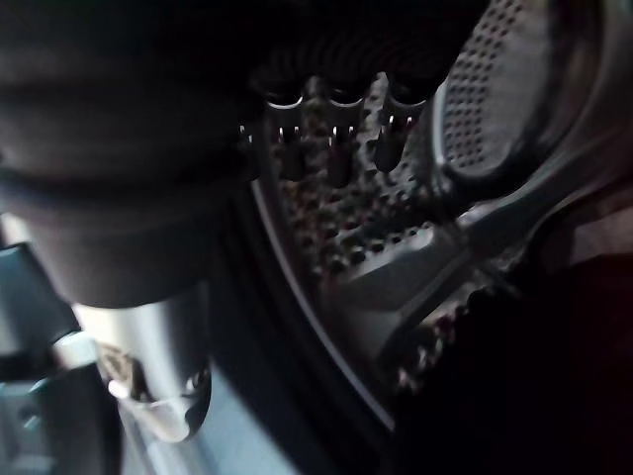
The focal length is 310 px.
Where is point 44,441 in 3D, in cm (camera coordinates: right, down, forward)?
(-10.8, 7.9, 13.0)

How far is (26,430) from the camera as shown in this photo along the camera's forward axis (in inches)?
4.96

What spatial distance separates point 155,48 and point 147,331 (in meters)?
0.060

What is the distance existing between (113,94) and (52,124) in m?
0.010

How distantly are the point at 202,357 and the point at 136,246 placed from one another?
40 mm

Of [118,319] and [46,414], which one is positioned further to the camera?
[46,414]

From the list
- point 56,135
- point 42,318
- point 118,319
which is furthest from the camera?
point 42,318

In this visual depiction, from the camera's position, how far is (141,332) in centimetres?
7.6

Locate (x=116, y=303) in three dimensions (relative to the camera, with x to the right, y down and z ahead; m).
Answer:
(-0.042, 0.012, 0.072)

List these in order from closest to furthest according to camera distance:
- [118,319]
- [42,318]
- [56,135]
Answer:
[56,135], [118,319], [42,318]

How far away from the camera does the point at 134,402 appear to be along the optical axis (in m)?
0.087

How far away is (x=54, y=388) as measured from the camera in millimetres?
130

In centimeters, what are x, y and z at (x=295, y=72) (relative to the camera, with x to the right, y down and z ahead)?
(-0.1, -3.8, 6.5)

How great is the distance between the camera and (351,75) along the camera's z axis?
69mm

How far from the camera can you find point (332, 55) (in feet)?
0.206

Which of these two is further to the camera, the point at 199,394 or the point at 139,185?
the point at 199,394

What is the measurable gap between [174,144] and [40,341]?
0.414ft

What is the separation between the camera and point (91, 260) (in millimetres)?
64

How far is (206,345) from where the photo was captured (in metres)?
0.092

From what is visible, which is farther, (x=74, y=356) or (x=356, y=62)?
(x=74, y=356)

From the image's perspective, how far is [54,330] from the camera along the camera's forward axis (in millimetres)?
132
